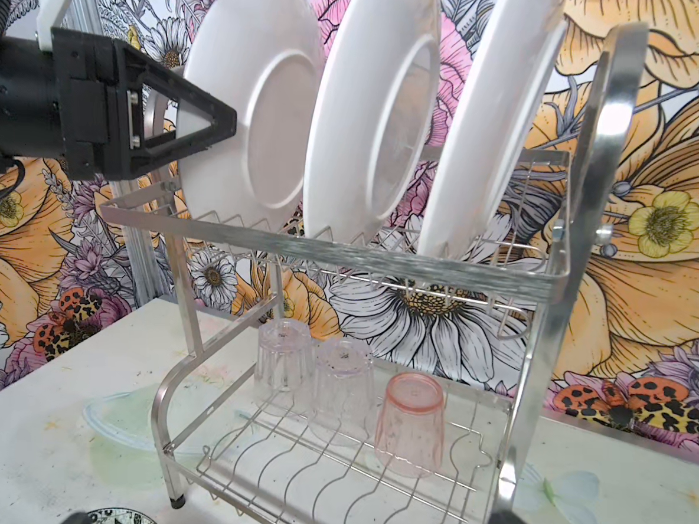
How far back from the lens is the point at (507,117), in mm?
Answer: 210 mm
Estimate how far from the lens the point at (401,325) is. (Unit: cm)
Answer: 65.8 cm
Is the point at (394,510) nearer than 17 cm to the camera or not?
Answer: no
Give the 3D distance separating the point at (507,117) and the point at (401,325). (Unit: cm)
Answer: 47.7 cm
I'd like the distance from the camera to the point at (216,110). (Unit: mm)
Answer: 251 mm
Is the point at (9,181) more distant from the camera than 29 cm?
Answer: yes
